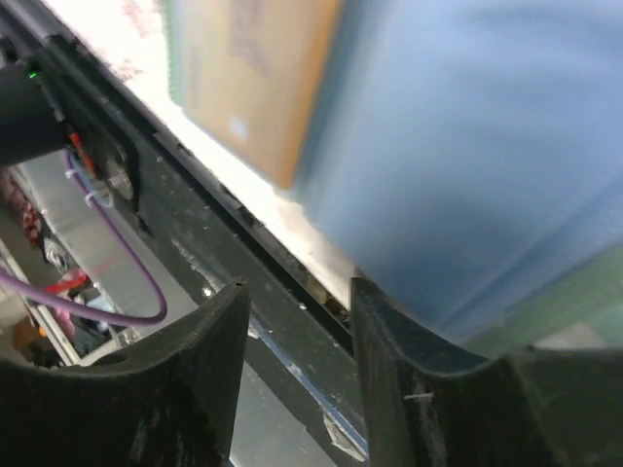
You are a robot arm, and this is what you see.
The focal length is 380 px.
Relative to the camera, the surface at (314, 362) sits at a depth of 21.7 cm.
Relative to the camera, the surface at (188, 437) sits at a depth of 7.7 cm.
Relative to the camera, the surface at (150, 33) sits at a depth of 16.4 cm.
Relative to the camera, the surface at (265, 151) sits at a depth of 13.5 cm.
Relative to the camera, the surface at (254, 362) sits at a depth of 28.0 cm.
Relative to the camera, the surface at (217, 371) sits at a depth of 10.0 cm.
